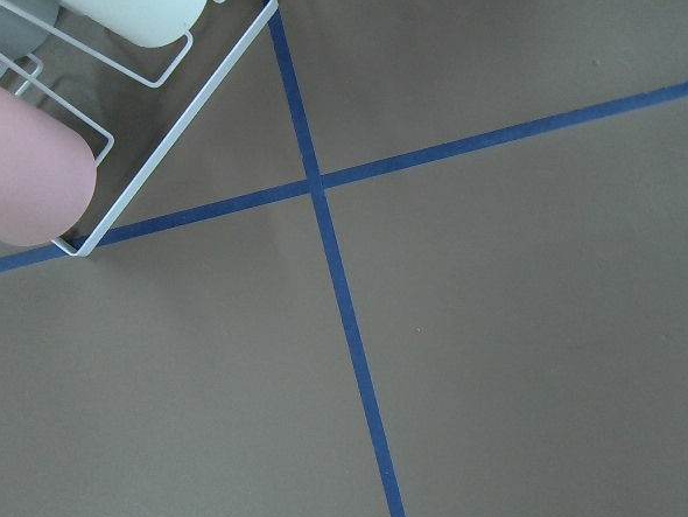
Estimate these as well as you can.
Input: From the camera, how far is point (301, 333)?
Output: Approximately 15.0 inches
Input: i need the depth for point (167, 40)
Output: Approximately 11.8 inches
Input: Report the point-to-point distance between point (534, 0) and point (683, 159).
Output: Approximately 5.9 inches
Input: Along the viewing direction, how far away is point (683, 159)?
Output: Approximately 14.4 inches
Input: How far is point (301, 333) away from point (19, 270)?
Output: Approximately 8.2 inches
